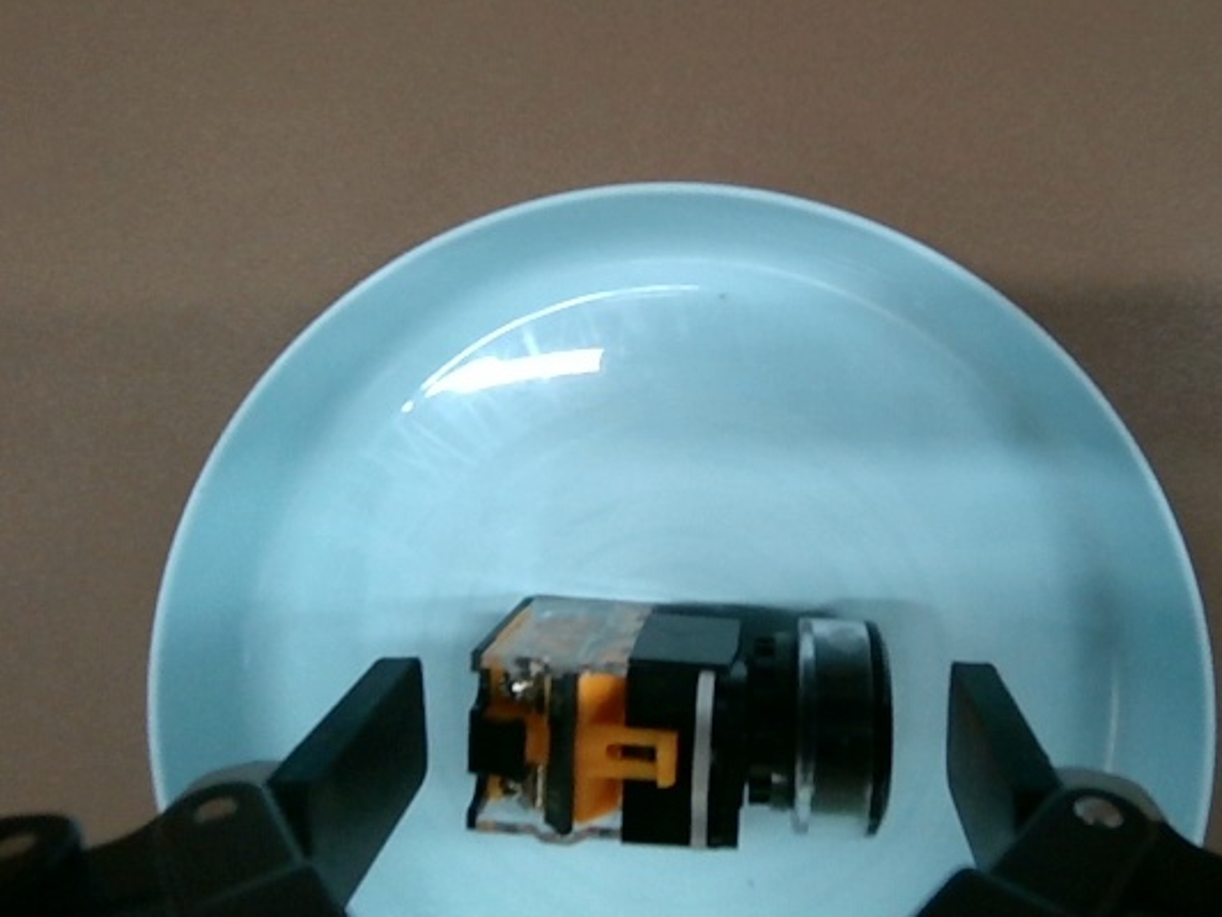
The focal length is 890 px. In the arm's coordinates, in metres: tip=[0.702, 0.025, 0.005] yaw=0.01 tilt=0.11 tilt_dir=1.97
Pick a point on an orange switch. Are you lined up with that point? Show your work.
Orange switch: pixel (678, 725)
Going straight down, the gripper lands at: (686, 712)
Offset right in the image ≈ 0.002 m
Offset up in the image ≈ 0.008 m
Image right, in the arm's axes = (cos(yaw), sin(yaw)) = (cos(0.01), sin(0.01)) = (1.000, 0.010)
Image up, in the arm's axes = (-sin(yaw), cos(yaw)) = (-0.010, 1.000)
Move = offset right × image right + offset up × image up = 0.002 × (1.000, 0.010) + 0.008 × (-0.010, 1.000) = (0.002, 0.008) m
New position = tip + move = (0.702, 0.025) + (0.002, 0.008) = (0.704, 0.033) m
Length of the move = √(0.002² + 0.008²) = 0.008 m
Lined up (within 0.02 m)? 0.008 < 0.02, so yes
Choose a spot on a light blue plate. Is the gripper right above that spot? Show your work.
Light blue plate: pixel (687, 391)
Going straight down, the gripper lands at: (686, 712)
Offset right in the image ≈ 0.002 m
Offset up in the image ≈ 0.059 m
Image right, in the arm's axes = (cos(yaw), sin(yaw)) = (cos(0.01), sin(0.01)) = (1.000, 0.010)
Image up, in the arm's axes = (-sin(yaw), cos(yaw)) = (-0.010, 1.000)
Move = offset right × image right + offset up × image up = 0.002 × (1.000, 0.010) + 0.059 × (-0.010, 1.000) = (0.001, 0.059) m
New position = tip + move = (0.702, 0.025) + (0.001, 0.059) = (0.703, 0.084) m
Length of the move = √(0.001² + 0.059²) = 0.059 m
Lined up (within 0.02 m)? 0.059 ≥ 0.02, so no
